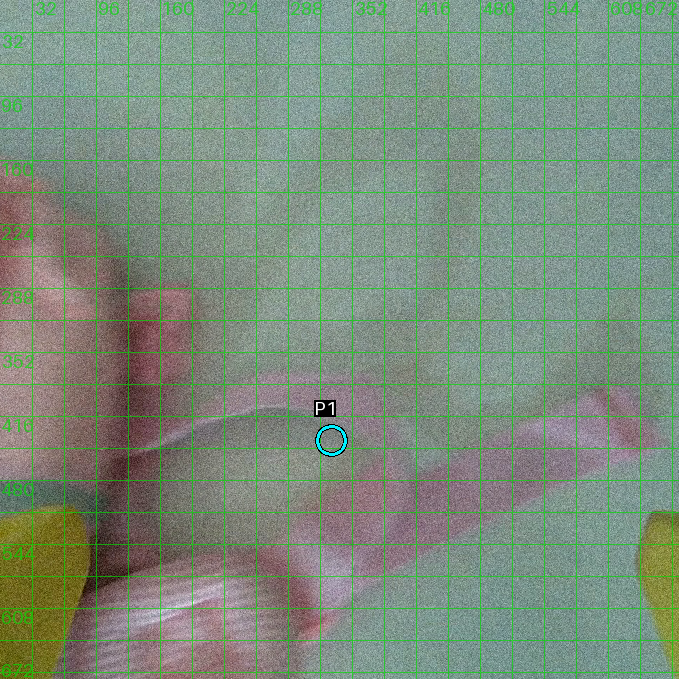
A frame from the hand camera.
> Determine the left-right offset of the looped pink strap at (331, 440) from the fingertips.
1.1 cm to the left
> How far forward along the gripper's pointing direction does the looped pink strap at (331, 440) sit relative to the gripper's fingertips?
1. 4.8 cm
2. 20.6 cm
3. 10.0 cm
3.
